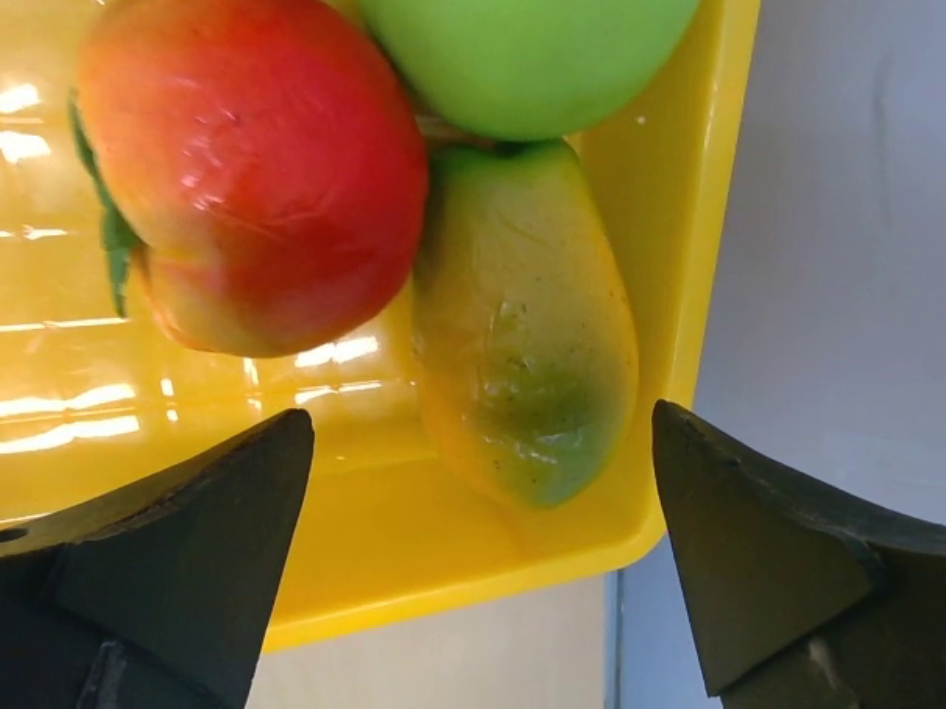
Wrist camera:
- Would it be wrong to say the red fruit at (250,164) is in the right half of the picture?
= yes
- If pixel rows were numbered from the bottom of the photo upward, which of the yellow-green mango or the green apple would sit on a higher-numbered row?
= the green apple
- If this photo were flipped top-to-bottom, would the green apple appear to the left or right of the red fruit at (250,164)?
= right
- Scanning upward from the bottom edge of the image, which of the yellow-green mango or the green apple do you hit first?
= the yellow-green mango
